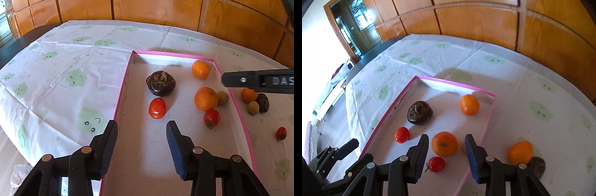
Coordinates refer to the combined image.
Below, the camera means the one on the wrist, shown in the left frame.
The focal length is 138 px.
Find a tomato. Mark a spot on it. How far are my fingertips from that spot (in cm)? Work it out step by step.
Where the fingertips would meet: at (140, 122), depth ~ 13.1 cm
Tomato: at (157, 108), depth ~ 18.4 cm
Ahead = object depth - fingertip depth = 18.4 - 13.1 = 5.3 cm
Right of the fingertips ~ 2.3 cm
Down from the fingertips ~ -0.6 cm
Distance = sqrt(ahead**2 + right**2 + down**2) = sqrt(5.3**2 + 2.3**2 + (-0.6)**2) = 5.8 cm
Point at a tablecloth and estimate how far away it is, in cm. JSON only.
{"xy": [64, 70], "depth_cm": 28.9}
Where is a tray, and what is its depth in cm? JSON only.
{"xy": [124, 85], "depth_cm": 22.1}
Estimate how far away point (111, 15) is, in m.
0.550
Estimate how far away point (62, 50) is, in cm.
36.0
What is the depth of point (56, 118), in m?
0.193
